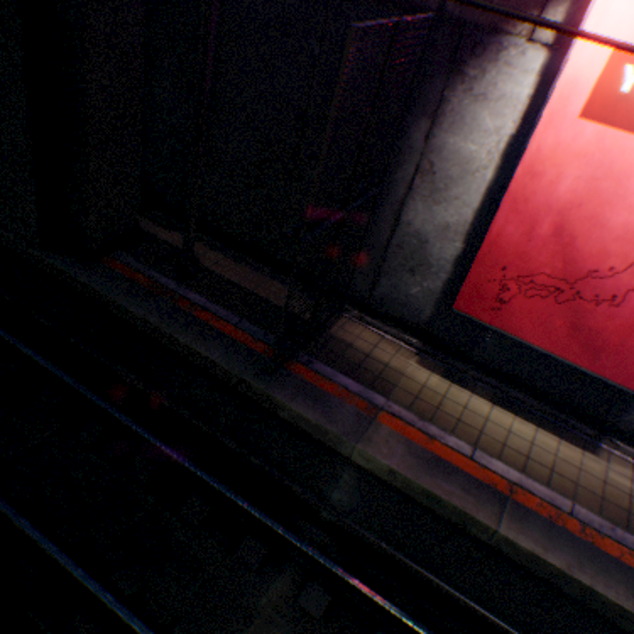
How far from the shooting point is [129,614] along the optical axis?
594 centimetres

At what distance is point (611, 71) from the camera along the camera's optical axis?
246 inches

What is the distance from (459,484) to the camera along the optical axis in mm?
7525

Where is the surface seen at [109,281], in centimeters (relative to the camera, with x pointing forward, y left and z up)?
(921, 371, 62)

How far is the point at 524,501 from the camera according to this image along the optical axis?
7.58 meters

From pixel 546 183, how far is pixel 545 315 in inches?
71.3

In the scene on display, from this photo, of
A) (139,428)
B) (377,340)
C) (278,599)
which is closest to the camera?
(278,599)

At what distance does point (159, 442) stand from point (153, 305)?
2.40 meters

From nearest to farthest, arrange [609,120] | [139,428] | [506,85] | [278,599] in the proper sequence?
[609,120]
[278,599]
[506,85]
[139,428]

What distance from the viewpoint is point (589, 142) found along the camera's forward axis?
6629mm

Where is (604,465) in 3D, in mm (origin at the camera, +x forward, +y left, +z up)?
(8473, -4142, -2185)

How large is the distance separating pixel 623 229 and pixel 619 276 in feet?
1.99

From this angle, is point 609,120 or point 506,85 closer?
point 609,120

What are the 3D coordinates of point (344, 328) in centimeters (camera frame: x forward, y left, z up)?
(966, -42, -21)

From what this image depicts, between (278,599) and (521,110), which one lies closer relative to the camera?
(278,599)

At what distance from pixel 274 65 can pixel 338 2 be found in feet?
4.56

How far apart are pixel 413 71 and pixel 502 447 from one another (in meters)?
5.47

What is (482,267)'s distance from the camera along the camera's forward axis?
25.9ft

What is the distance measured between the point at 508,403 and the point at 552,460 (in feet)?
3.66

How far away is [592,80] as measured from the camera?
6.35m

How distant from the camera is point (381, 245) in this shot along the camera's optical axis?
364 inches

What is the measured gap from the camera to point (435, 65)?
762 cm

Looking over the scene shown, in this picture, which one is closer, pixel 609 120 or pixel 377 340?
pixel 609 120
